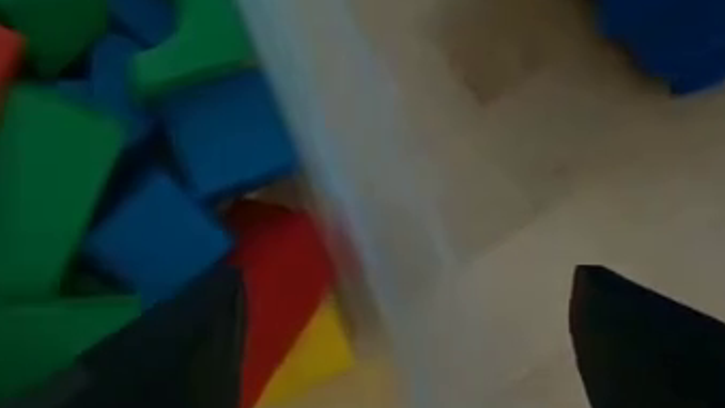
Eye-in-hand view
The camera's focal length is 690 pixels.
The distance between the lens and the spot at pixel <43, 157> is 0.170 metres.
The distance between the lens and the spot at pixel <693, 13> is 0.206 metres.
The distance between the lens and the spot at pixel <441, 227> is 0.257 metres.
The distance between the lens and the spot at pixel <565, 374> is 0.250 metres.
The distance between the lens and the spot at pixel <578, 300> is 0.107 metres.
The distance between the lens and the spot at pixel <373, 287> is 0.256 metres.
